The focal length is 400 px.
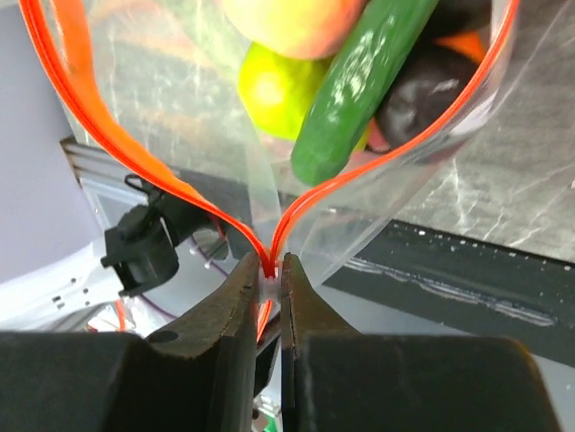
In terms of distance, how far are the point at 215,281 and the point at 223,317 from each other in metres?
0.576

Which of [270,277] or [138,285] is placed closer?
[270,277]

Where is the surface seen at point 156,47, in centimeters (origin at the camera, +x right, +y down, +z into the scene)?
(-14.8, -19.0, 44.3)

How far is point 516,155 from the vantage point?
306mm

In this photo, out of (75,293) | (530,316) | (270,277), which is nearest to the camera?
(270,277)

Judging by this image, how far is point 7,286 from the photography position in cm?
43.6

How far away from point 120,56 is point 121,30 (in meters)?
0.034

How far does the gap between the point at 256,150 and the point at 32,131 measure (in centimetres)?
42.0

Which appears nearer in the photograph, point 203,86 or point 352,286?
point 203,86

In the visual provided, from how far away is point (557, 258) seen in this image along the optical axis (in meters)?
0.333

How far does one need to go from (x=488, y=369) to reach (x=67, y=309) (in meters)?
0.486

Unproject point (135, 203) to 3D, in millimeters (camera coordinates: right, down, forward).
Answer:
(-250, -20, 653)

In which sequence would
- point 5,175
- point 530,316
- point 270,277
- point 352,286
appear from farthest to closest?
point 5,175 > point 352,286 > point 530,316 > point 270,277

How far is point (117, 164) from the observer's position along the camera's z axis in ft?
2.038

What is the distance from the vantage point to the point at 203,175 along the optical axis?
20.59 inches

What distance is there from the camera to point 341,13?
0.173m

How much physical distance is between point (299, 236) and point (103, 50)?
1.111 ft

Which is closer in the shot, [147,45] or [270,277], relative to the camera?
[270,277]

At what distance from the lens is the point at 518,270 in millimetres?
356

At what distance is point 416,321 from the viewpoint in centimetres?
45.7

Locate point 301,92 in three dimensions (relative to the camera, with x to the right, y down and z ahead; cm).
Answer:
(0.7, -6.5, 21.0)

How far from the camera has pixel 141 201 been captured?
639mm

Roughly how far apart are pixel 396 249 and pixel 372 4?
290 millimetres
